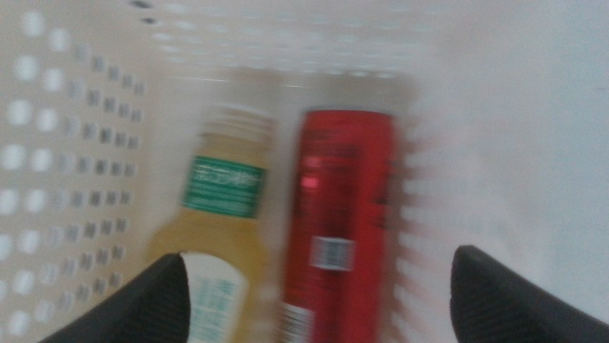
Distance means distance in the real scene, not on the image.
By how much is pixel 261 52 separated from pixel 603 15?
0.231 m

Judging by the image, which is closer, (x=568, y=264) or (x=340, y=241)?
(x=340, y=241)

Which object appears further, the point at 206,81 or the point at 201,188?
the point at 206,81

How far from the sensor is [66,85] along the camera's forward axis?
17.0cm

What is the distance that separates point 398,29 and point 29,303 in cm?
20.2

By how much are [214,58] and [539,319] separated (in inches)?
8.09

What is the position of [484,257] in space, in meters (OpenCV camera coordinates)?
(0.045, 0.021, 0.107)

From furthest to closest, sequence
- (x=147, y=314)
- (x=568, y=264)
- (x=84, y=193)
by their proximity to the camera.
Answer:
(x=568, y=264)
(x=84, y=193)
(x=147, y=314)

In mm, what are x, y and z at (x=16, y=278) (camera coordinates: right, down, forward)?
(-104, 39, 155)

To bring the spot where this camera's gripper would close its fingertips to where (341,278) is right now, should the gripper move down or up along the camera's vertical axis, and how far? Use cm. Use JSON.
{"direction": "down", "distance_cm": 2.4}

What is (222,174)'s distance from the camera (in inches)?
8.90

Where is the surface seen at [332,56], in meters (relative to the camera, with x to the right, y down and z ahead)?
(0.015, -0.062, 0.232)

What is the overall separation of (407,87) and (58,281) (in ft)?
0.714

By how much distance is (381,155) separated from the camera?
0.762ft

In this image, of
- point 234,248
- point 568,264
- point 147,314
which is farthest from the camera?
point 568,264

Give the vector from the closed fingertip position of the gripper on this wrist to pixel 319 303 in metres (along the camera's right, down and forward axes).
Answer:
(0.003, 0.037, 0.104)

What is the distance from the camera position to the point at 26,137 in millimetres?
152

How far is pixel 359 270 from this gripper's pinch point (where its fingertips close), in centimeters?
11.1

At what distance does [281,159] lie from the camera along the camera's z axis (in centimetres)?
25.3

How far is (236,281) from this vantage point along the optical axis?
0.708ft

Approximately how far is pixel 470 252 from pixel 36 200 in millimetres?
151

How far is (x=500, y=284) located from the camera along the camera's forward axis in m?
0.093

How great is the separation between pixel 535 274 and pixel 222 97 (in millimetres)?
225

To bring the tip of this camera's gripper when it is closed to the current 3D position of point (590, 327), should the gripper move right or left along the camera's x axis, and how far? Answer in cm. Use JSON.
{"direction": "right", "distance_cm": 4.6}

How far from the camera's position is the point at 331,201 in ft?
0.743

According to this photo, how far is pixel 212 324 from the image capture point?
0.213m

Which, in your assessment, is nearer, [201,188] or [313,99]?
[201,188]
